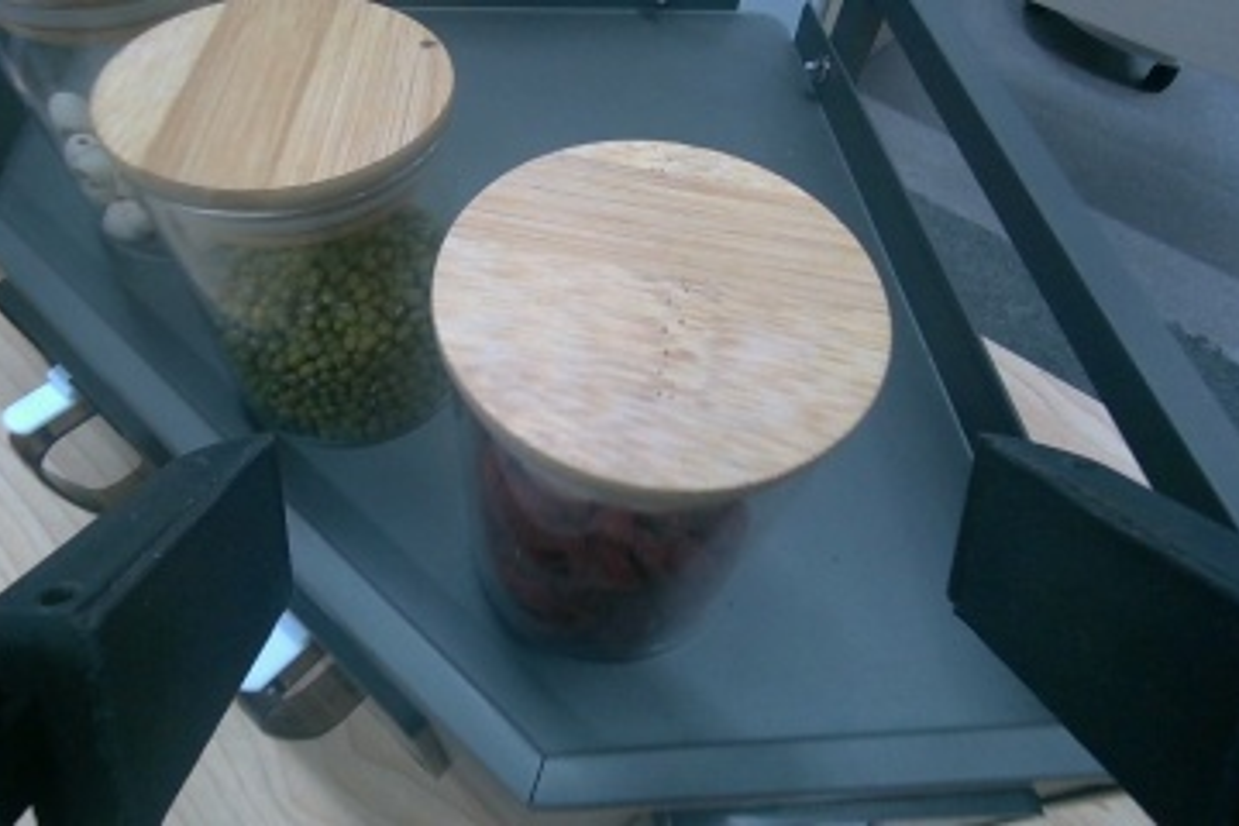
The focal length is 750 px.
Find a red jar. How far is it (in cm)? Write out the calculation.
Pixel: (662, 311)
Edges: (480, 425), (890, 349)
Apparent size = √((890 - 480)² + (425 - 349)²) = 417 px
Physical size ≈ 5.6 cm
Depth = focal length × physical size / apparent size = 750 × 5.6 / 417 = 10.1 cm
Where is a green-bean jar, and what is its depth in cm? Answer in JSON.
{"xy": [325, 325], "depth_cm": 15.0}
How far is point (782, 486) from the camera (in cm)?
9.5
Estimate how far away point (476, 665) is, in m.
0.15
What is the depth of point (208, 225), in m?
0.12
